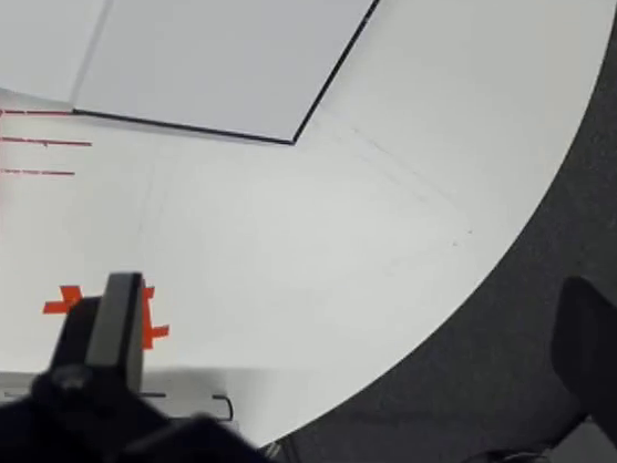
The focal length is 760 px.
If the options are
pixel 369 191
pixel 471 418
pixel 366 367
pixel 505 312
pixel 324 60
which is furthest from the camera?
pixel 471 418

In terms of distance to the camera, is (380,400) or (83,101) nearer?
(83,101)

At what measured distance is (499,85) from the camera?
690 millimetres

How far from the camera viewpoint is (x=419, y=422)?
2511 millimetres

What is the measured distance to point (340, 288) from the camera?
82.7 centimetres

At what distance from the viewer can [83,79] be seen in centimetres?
52.7

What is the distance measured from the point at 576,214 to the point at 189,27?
1.624 meters

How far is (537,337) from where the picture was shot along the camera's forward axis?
2.330 meters

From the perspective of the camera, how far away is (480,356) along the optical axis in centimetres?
233.5

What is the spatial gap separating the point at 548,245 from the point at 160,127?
1593 millimetres

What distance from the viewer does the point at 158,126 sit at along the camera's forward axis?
24.17 inches

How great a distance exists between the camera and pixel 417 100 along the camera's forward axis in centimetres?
67.7

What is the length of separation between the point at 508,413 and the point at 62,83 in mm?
2357

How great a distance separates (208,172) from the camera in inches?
26.35

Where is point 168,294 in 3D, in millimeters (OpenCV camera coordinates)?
(-143, 64, 765)

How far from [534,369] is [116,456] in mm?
2497

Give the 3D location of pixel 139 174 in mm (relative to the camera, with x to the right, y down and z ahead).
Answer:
(-148, -50, 650)

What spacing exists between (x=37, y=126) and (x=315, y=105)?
0.757 ft

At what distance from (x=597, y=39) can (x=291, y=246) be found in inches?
12.84

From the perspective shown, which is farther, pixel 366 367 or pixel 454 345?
pixel 454 345

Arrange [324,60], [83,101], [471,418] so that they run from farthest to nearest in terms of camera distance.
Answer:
[471,418]
[324,60]
[83,101]

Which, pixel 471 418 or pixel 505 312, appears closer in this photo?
pixel 505 312

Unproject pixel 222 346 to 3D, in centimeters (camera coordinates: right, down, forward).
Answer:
(-9.8, 12.8, 84.8)
